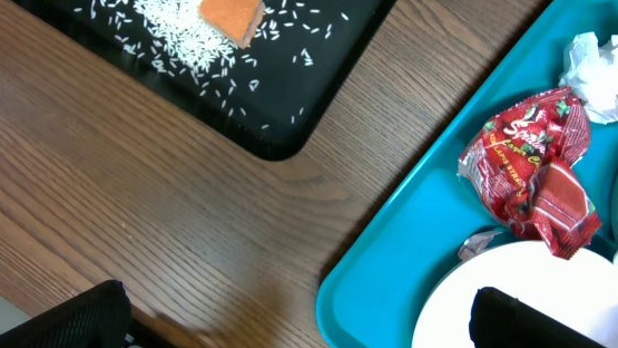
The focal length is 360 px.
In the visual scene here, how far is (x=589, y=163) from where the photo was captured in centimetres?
28.6

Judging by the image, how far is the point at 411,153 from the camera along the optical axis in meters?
0.293

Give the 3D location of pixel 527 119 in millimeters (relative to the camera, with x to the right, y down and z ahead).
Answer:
(159, -39, 266)

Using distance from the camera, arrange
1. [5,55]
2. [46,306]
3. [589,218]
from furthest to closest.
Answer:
[46,306], [5,55], [589,218]

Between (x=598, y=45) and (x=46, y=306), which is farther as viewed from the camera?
(x=46, y=306)

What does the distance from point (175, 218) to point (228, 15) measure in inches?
6.65

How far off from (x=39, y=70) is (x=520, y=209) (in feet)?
1.302

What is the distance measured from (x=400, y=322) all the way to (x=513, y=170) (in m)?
0.155

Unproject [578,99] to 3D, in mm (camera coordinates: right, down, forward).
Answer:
(191, -53, 259)

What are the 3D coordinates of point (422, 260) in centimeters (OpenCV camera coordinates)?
(9.4, 7.2, 30.2)

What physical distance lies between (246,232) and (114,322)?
0.716ft

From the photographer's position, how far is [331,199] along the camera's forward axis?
30.0 centimetres

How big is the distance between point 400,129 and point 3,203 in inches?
13.63

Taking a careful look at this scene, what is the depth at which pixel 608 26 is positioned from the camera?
0.892ft

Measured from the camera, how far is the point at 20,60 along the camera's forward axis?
0.291m

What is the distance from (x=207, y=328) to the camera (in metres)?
0.319

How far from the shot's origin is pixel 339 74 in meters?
0.283

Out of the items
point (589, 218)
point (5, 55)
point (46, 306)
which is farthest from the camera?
point (46, 306)

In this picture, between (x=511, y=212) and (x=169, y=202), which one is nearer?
(x=511, y=212)

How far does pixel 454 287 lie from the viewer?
29.1cm

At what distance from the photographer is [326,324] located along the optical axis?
11.85 inches

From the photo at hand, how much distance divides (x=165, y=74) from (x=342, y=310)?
244 millimetres
